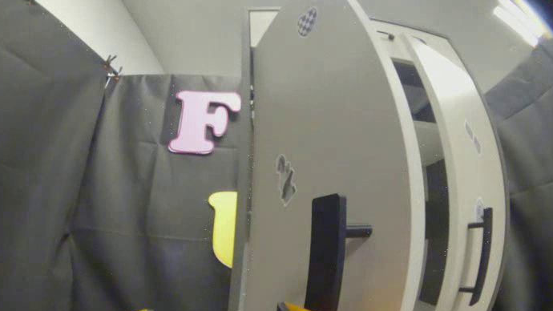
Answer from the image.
<question>I want to know how far pixel 142,117 is from the camera. [mm]</question>
<answer>1014 millimeters.</answer>
<question>For the log: distance between pixel 250,282 and pixel 204,43? [mm]</question>
<answer>2815 millimeters.</answer>
<question>Tell me the distance between the camera and pixel 106,42. [mm]</question>
<answer>1575 millimeters.</answer>
<question>What distance is there between pixel 106,42 and pixel 103,6? [mm]</question>
<answer>399 millimeters.</answer>
<question>Depth of pixel 103,6 from the viewer? [mm]</question>
<answer>1438 millimeters.</answer>
<question>Now determine: pixel 54,226 or pixel 187,92, which is farther from the camera?</question>
<answer>Pixel 187,92.</answer>
